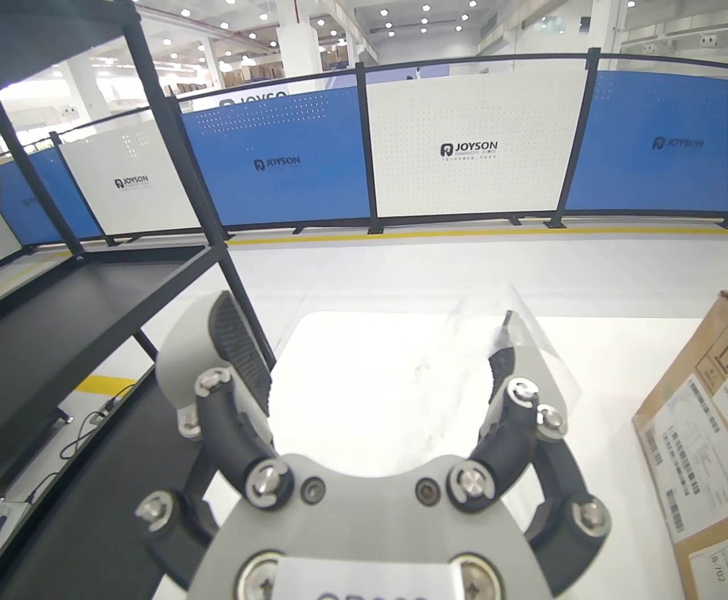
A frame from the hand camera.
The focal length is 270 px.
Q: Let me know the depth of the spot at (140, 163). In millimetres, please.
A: 2230 millimetres.
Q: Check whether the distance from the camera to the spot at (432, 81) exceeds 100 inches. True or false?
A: False.
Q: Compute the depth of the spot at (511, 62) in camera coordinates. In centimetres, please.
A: 175.5 centimetres.
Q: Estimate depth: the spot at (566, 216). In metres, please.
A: 2.185 metres.
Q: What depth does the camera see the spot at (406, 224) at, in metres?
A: 2.362 metres.
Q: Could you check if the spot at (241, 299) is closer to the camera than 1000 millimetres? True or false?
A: True.
